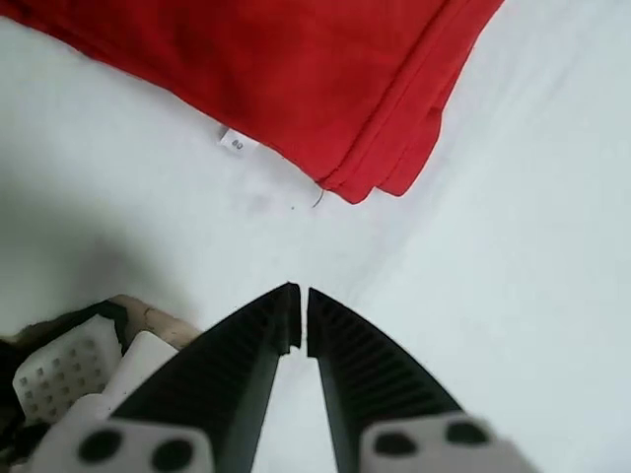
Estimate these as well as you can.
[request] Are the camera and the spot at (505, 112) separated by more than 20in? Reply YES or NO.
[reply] NO
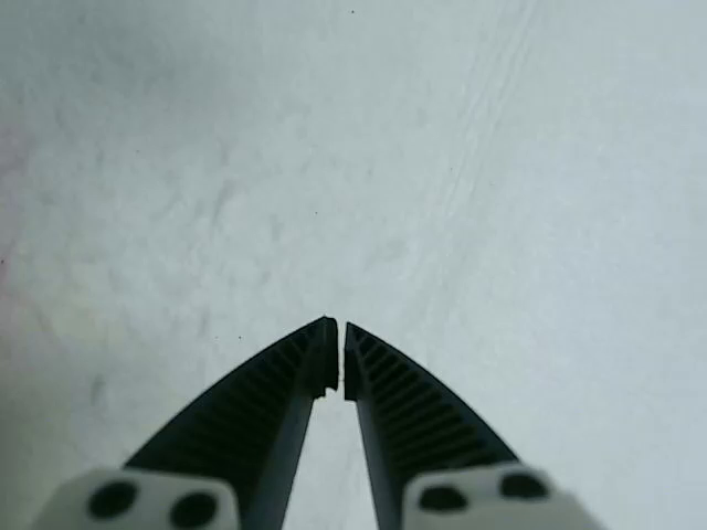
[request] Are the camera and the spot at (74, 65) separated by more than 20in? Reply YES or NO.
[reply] NO
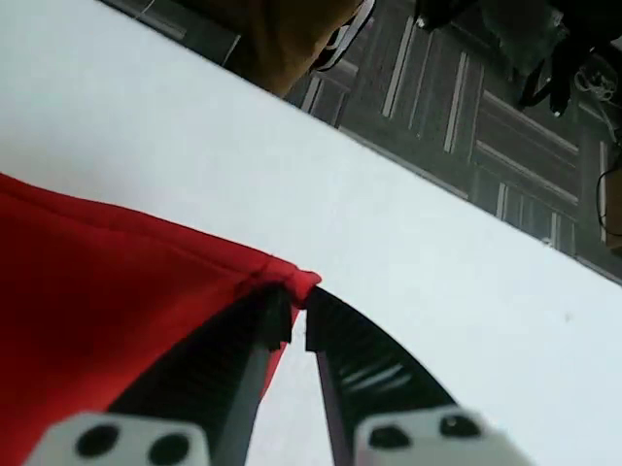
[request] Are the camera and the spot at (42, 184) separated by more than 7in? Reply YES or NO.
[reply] YES
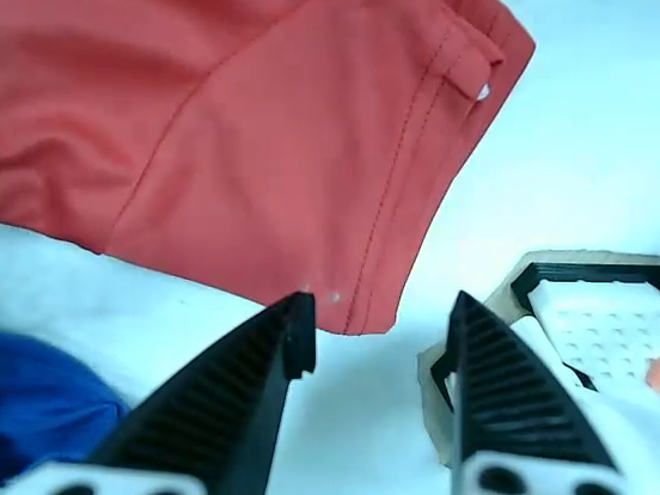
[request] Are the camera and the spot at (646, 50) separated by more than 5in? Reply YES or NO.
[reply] YES
